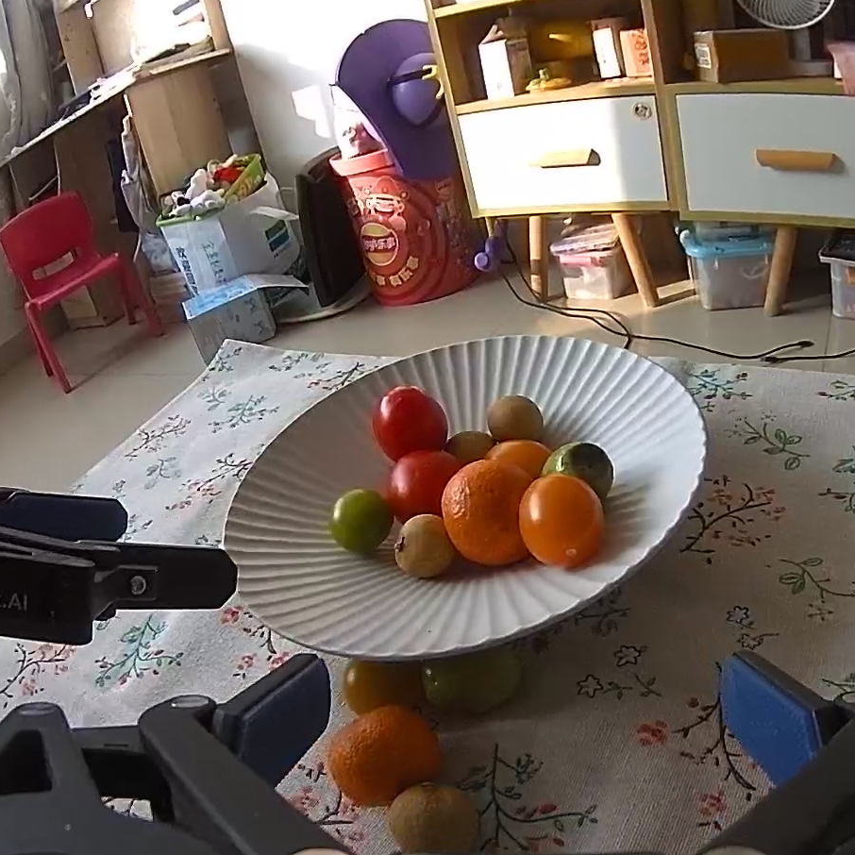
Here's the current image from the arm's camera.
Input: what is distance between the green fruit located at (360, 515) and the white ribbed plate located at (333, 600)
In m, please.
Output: 0.041 m
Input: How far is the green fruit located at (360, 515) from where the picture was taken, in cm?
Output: 28.8 cm
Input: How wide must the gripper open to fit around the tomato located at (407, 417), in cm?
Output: 3.4 cm
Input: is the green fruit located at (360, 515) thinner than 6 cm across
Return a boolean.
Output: true
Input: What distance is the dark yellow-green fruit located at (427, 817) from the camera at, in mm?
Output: 189 mm
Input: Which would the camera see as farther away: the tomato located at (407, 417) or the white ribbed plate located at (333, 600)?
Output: the tomato
